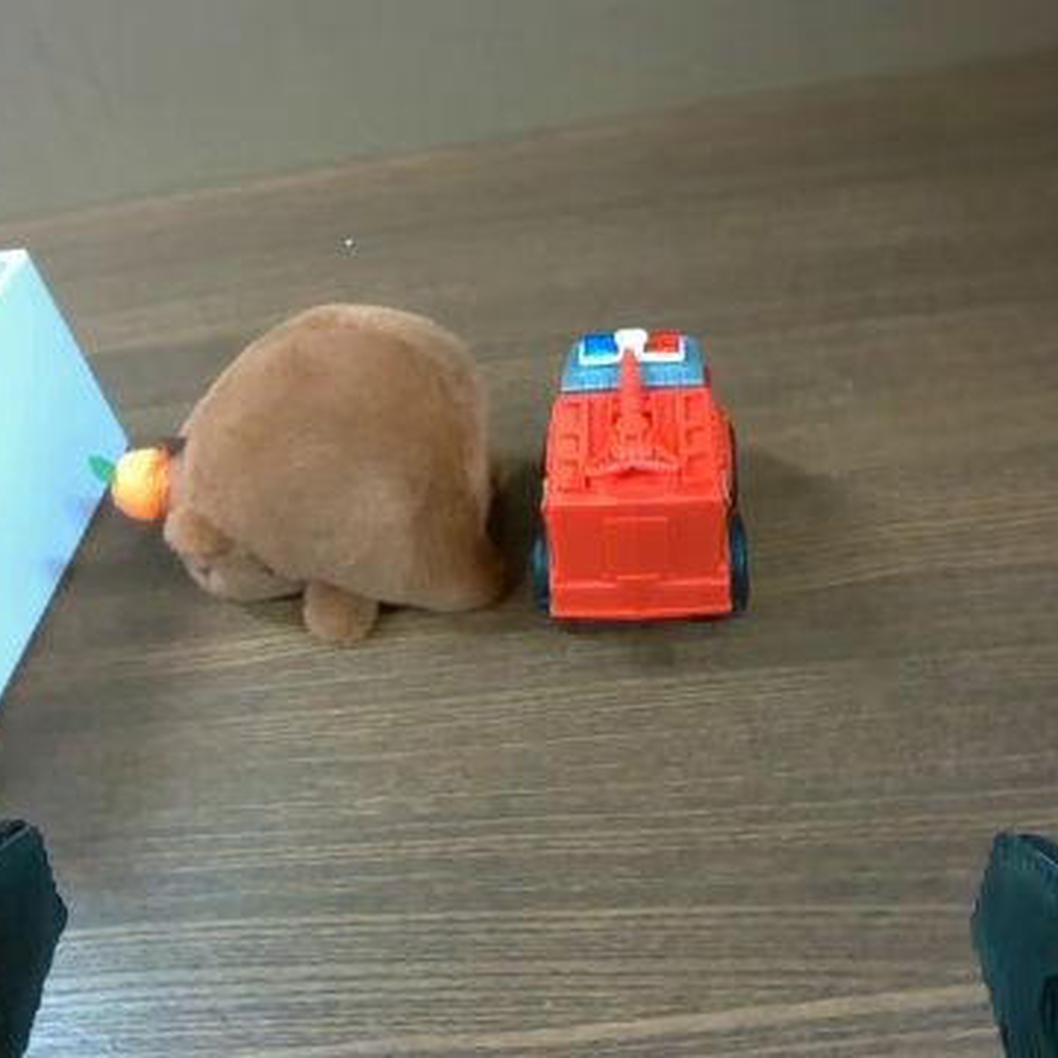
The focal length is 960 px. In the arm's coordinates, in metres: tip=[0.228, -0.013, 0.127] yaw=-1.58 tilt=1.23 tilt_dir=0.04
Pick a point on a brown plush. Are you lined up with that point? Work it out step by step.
Brown plush: pixel (330, 474)
Spot straight below the gripper: below the image
Offset right in the image ≈ -0.063 m
Offset up in the image ≈ 0.159 m
Image right, in the arm's axes = (cos(yaw), sin(yaw)) = (cos(-1.58), sin(-1.58)) = (-0.009, -1.000)
Image up, in the arm's axes = (-sin(yaw), cos(yaw)) = (1.000, -0.009)
Move = offset right × image right + offset up × image up = -0.063 × (-0.009, -1.000) + 0.159 × (1.000, -0.009) = (0.160, 0.062) m
Goal = tip + move = (0.228, -0.013) + (0.160, 0.062) = (0.388, 0.049) m
Distance to move = √(0.160² + 0.062²) = 0.172 m
Lined up (within 0.02 m)? 0.172 ≥ 0.02, so no
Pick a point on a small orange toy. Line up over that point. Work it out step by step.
Small orange toy: pixel (133, 474)
Spot straight below the gripper: below the image
Offset right in the image ≈ -0.140 m
Offset up in the image ≈ 0.190 m
Image right, in the arm's axes = (cos(yaw), sin(yaw)) = (cos(-1.58), sin(-1.58)) = (-0.009, -1.000)
Image up, in the arm's axes = (-sin(yaw), cos(yaw)) = (1.000, -0.009)
Move = offset right × image right + offset up × image up = -0.140 × (-0.009, -1.000) + 0.190 × (1.000, -0.009) = (0.191, 0.138) m
Goal = tip + move = (0.228, -0.013) + (0.191, 0.138) = (0.419, 0.125) m
Distance to move = √(0.191² + 0.138²) = 0.236 m
Lined up already (within 0.02 m)? 0.236 ≥ 0.02, so no
